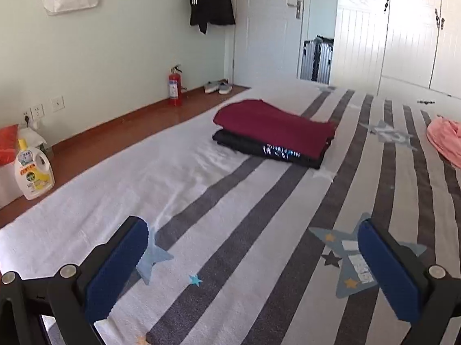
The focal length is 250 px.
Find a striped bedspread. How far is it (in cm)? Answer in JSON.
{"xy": [261, 301], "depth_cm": 27.1}
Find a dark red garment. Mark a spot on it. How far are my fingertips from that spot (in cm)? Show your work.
Where the fingertips would meet: at (253, 208), depth ~ 13.1 cm
Dark red garment: at (252, 118), depth ~ 61.9 cm
Forward = object depth - fingertip depth = 61.9 - 13.1 = 48.8 cm
Right of the fingertips ~ -0.3 cm
Down from the fingertips ~ -9.7 cm
Straight-line distance = sqrt(forward**2 + right**2 + down**2) = sqrt(48.8**2 + (-0.3)**2 + (-9.7)**2) = 49.8 cm
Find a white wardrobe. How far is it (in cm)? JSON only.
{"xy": [431, 26], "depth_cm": 130.0}
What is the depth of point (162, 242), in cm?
34.6
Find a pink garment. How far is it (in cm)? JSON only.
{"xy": [455, 140], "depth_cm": 63.0}
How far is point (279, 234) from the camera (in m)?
0.380
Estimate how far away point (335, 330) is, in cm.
22.9
